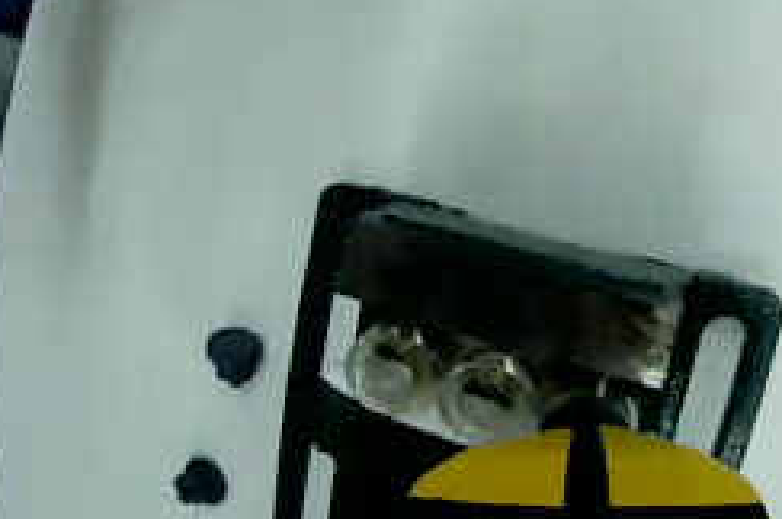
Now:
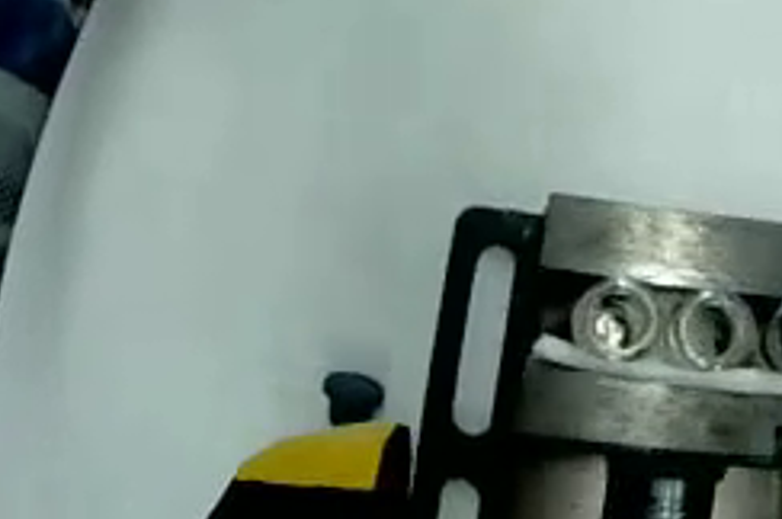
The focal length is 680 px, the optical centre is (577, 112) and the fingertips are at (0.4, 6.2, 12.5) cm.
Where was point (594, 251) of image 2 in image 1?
[389, 288]
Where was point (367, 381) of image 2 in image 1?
[251, 338]
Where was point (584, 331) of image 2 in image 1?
[356, 370]
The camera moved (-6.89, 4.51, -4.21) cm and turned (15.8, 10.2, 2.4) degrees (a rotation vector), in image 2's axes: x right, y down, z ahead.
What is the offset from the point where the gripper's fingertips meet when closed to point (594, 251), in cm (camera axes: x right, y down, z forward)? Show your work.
Match in image 1: (389, 288)
Lens distortion: small
Without the rotation = (389, 288) rotated by (-15.8, -10.2, -2.4) degrees = (229, 546)
Parallax in x = 229 − 594 = -365 px
Pixels from centre = 229 − 577 = -348 px
Depth = (focal length × move right − pixels from centre × move ahead) ÷ parallax = (680 × (-6.89) − (-348) × (-4.21)) ÷ (-365) = (-4685.2 − 1465.08) ÷ (-365) = -6150.28 ÷ (-365) = 16.9 cm
Right of the camera = (x − centre x) × depth ÷ focal length = (594 − 577) × 16.9 ÷ 680 = 0.4 cm
Down from the camera = (y − centre y) × depth ÷ focal length = (251 − 112) × 16.9 ÷ 680 = 3.5 cm
Offset = (right, down, depth) − fingertips = (0.4, 3.5, 16.9) − (0.4, 6.2, 12.5) = (0.0, -2.7, 4.4) cm
Between the fingers? no
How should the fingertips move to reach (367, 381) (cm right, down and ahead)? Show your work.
Match in image 1: (251, 338)
Lens distortion: too large to triangulate
Estimated depth ≈ 18.3 cm
Right of the camera ≈ -6.2 cm
Down from the camera ≈ 7.9 cm
Offset = (right, down, depth) − fingertips = (-6.2, 7.9, 18.3) − (0.4, 6.2, 12.5) = (-6.6, 1.7, 5.8) cm
Between the fingers? no
